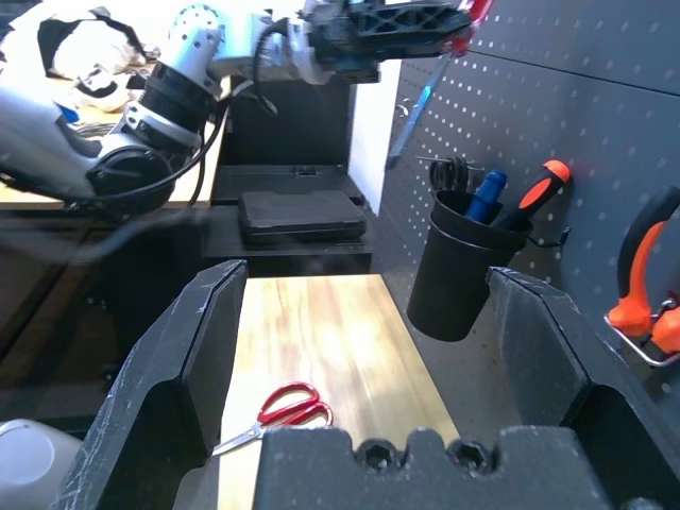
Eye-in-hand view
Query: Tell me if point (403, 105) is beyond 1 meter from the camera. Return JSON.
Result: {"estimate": false}
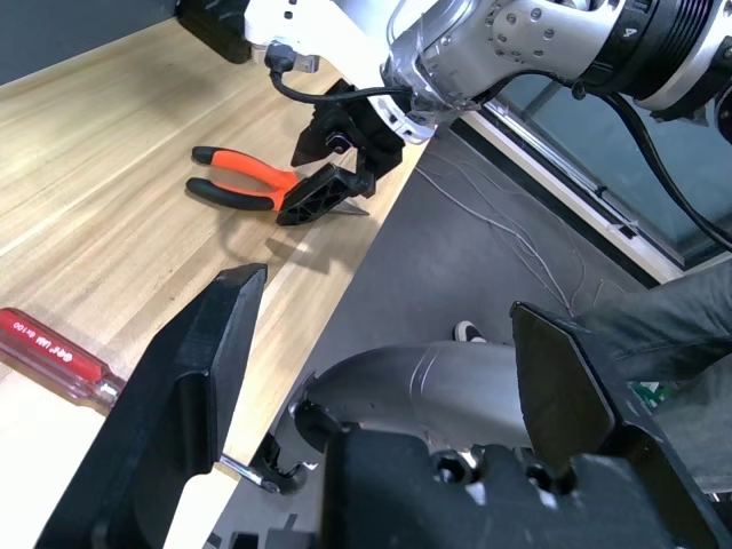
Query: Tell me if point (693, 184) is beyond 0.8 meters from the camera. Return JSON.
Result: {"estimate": true}
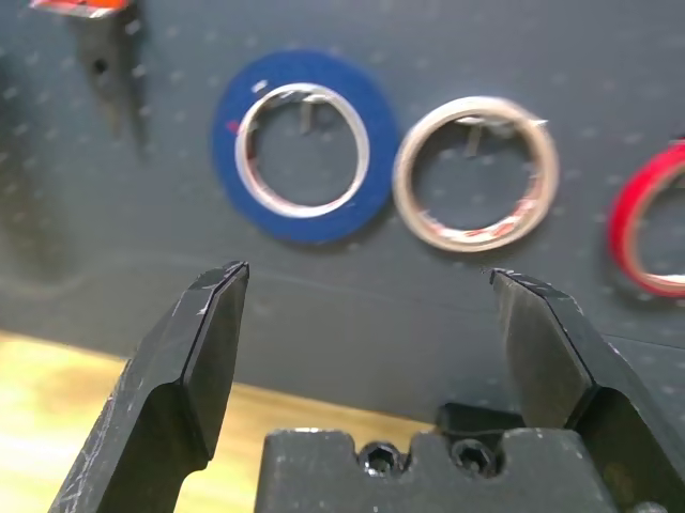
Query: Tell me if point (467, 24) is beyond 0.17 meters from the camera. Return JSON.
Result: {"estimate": true}
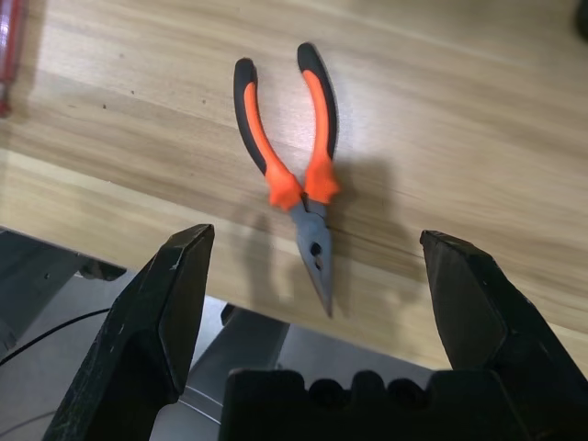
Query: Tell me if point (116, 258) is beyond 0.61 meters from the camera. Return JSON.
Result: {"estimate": false}
